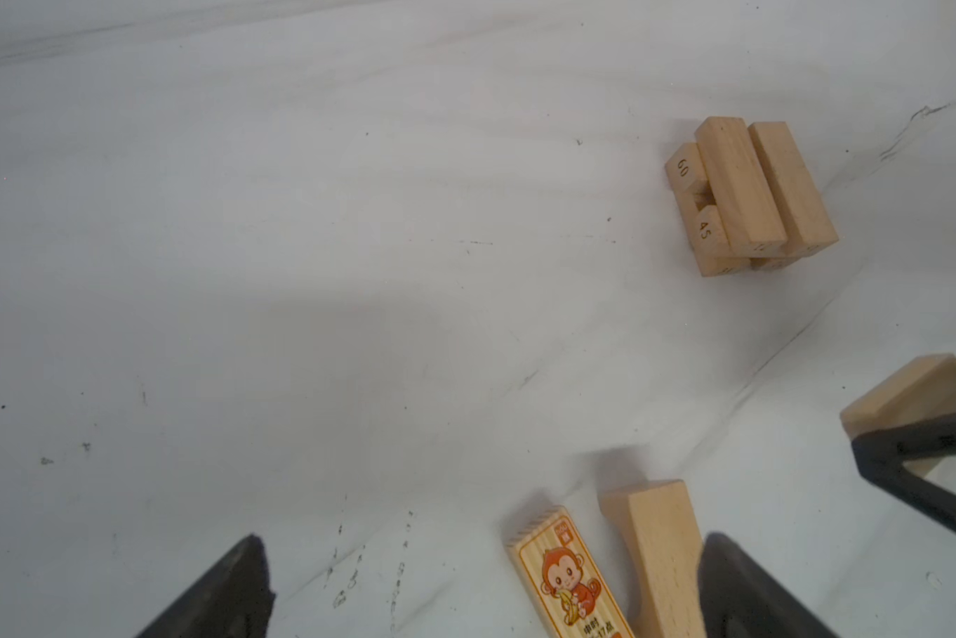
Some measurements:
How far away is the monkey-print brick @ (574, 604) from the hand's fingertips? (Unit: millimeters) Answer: 126
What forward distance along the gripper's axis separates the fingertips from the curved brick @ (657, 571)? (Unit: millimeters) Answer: 62
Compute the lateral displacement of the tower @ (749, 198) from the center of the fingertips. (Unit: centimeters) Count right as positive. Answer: 14.4
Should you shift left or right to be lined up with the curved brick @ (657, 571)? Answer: right
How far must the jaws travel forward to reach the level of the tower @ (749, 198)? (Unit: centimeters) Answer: 18.5
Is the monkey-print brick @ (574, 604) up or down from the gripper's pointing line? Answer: down
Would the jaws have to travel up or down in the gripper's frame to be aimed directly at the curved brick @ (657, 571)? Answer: down
